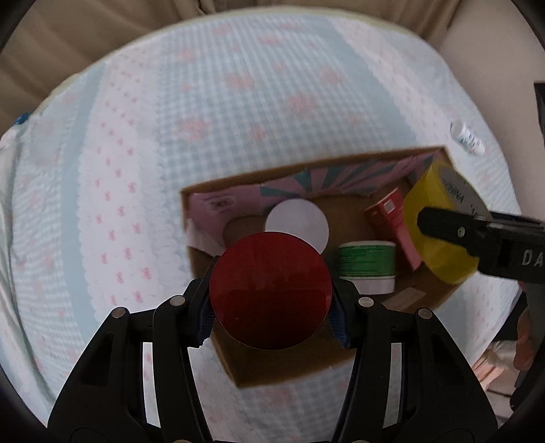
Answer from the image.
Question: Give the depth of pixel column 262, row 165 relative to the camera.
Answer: Around 27cm.

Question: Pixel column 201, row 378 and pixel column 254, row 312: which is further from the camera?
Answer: Pixel column 201, row 378.

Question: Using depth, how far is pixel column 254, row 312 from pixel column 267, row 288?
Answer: Around 1cm.

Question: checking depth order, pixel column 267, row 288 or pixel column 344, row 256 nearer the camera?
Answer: Pixel column 267, row 288.

